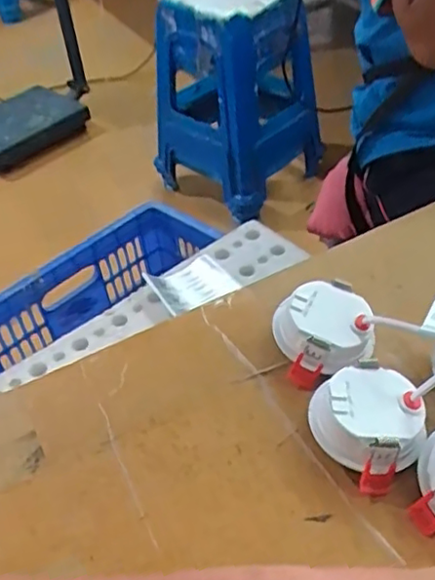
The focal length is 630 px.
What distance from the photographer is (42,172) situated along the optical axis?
94.51 inches

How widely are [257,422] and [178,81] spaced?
1.55 metres

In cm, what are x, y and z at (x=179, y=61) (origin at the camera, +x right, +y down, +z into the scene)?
(-9.9, -60.8, 172.5)

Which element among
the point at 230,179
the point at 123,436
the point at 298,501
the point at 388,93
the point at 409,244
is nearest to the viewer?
the point at 298,501

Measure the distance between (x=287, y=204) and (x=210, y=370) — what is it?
159.2cm

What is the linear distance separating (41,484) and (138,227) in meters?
0.92

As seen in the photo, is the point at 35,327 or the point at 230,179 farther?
the point at 230,179

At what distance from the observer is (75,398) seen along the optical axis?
1.410ft

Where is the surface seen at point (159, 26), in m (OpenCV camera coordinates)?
(-0.154, -0.702, 1.732)

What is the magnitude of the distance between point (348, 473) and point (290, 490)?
0.04 metres

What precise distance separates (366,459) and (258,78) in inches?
56.94

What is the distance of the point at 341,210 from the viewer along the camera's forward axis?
3.632ft

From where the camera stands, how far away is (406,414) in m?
0.37

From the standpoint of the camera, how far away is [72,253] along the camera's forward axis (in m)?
1.21

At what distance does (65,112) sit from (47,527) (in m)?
2.43

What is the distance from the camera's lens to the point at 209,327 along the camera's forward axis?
470 millimetres

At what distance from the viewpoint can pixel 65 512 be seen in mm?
372

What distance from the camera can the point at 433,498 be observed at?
13.38 inches

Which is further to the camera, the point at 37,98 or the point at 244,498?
the point at 37,98

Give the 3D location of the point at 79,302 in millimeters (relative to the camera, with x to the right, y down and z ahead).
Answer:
(-272, 26, 1261)

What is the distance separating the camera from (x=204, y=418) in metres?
0.41

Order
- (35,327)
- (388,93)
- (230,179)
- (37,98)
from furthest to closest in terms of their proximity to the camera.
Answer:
(37,98), (230,179), (35,327), (388,93)
